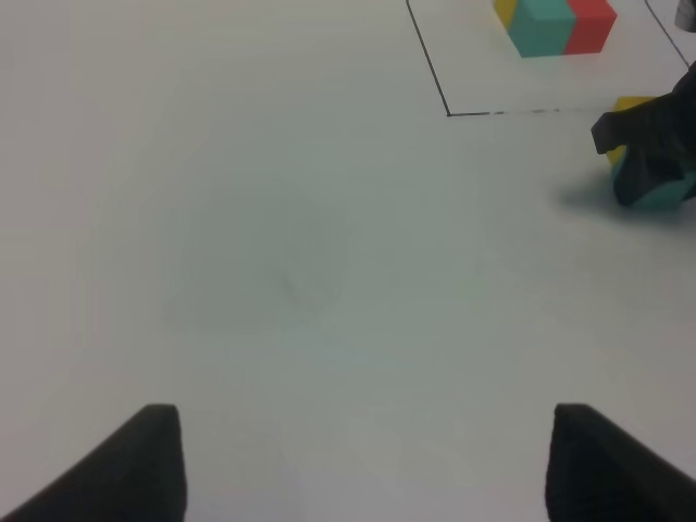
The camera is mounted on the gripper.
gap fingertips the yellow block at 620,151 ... 17 inches
